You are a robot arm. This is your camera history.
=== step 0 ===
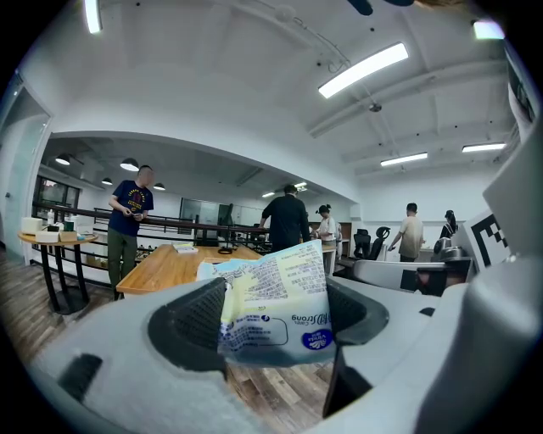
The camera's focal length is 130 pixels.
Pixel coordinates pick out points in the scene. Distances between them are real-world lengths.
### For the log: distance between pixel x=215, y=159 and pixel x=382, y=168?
about 591 cm

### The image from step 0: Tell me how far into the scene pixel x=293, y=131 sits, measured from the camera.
about 254 cm

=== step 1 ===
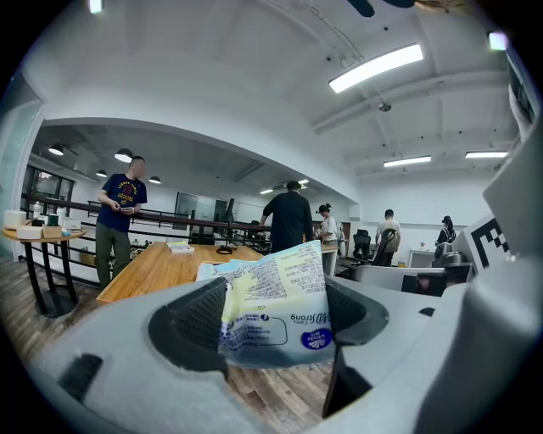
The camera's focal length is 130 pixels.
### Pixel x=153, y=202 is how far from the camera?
about 480 cm

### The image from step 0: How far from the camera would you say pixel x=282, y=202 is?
about 179 cm

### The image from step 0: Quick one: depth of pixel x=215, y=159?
about 449 cm

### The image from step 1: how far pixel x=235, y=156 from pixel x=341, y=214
about 468 cm

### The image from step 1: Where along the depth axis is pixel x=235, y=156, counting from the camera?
about 446 cm

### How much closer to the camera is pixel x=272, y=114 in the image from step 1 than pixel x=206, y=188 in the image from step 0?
397 cm

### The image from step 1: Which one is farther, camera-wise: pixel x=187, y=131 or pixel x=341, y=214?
pixel x=341, y=214

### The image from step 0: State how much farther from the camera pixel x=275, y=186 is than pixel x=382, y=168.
about 329 cm

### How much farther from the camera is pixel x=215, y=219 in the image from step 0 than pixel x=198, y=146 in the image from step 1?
300 cm

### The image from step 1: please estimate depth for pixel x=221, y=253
about 104 cm

